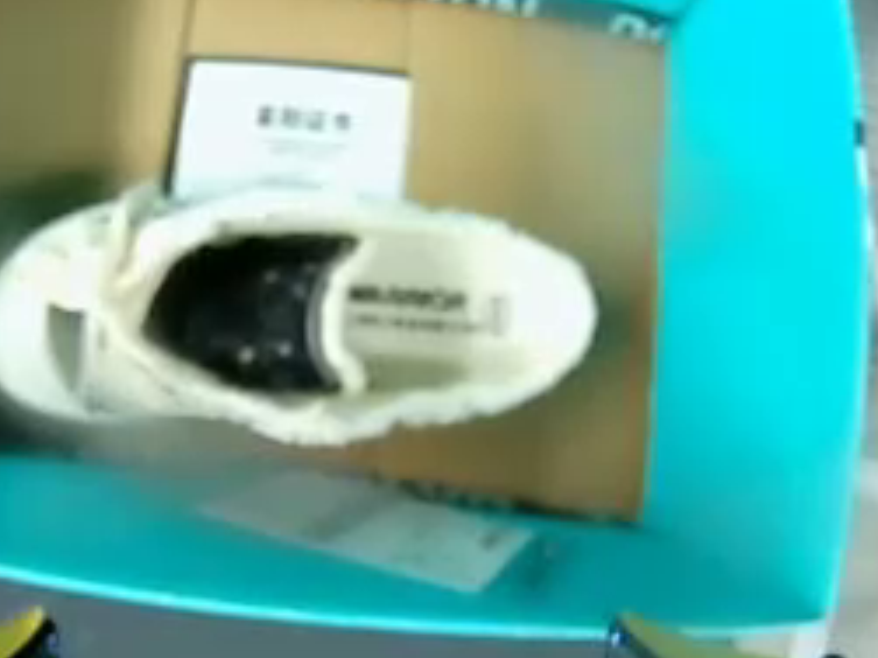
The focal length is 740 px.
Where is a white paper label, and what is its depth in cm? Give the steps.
Pixel: (260, 120)
Opposite edges: (180, 127), (407, 127)
Apparent span = 407 - 180 = 227 px
Physical span ~ 10.9 cm
Distance from the camera = focal length * physical span / apparent span = 740 * 10.9 / 227 = 35.5 cm
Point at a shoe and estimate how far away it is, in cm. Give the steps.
Pixel: (292, 313)
Opposite edges: (286, 190), (286, 442)
Apparent span = 442 - 190 = 252 px
Physical span ~ 8.9 cm
Distance from the camera = focal length * physical span / apparent span = 740 * 8.9 / 252 = 26.1 cm
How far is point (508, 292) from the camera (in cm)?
30.5
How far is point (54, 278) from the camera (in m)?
0.270
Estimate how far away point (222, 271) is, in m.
0.283
